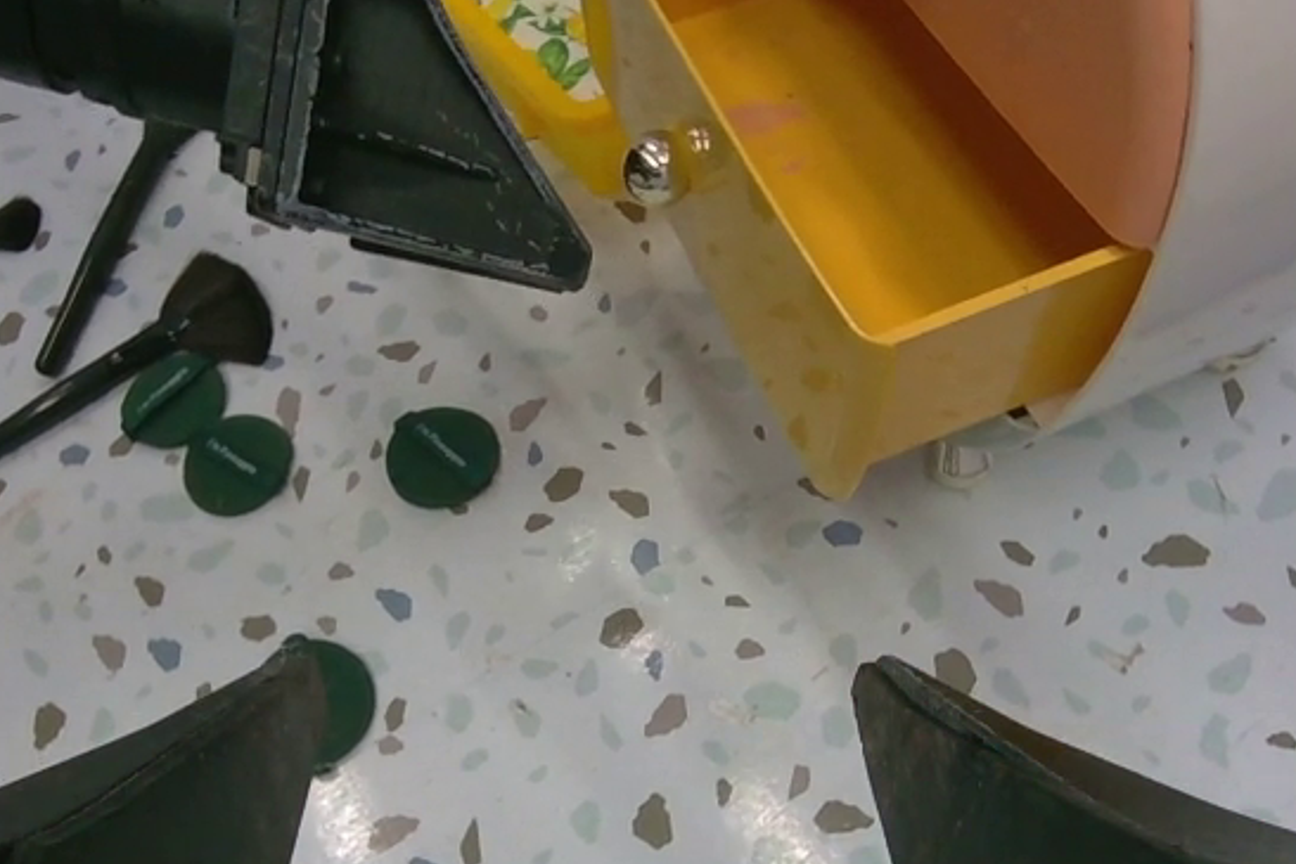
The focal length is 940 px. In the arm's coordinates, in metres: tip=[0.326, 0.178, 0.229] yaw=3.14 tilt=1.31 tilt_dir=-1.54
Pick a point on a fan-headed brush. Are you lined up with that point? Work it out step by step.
Fan-headed brush: pixel (77, 396)
Going straight down, the gripper lands at: (659, 860)
Offset right in the image ≈ -0.275 m
Offset up in the image ≈ 0.218 m
Image right, in the arm's axes = (cos(yaw), sin(yaw)) = (cos(3.14), sin(3.14)) = (-1.000, 0.002)
Image up, in the arm's axes = (-sin(yaw), cos(yaw)) = (-0.002, -1.000)
Move = offset right · image right + offset up · image up = -0.275 · (-1.000, 0.002) + 0.218 · (-0.002, -1.000) = (0.275, -0.219) m
New position = tip + move = (0.326, 0.178) + (0.275, -0.219) = (0.601, -0.041) m
Distance to move = √(0.275² + (-0.219)²) = 0.352 m
Lined up (within 0.02 m)? 0.352 ≥ 0.02, so no
